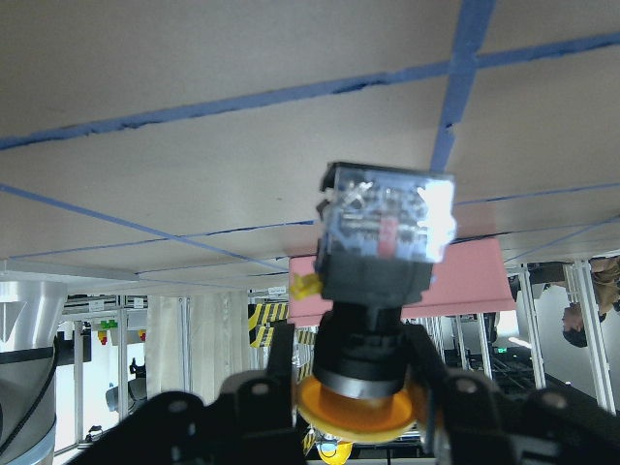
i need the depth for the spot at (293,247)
563 mm.
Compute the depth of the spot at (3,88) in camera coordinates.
151 mm.
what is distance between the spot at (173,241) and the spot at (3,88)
305 mm.
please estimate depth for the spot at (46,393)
594 mm.
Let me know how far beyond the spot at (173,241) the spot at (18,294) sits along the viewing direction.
113 mm.
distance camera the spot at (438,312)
617 mm.
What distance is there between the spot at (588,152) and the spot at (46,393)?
665 mm.
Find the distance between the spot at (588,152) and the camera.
275 mm.
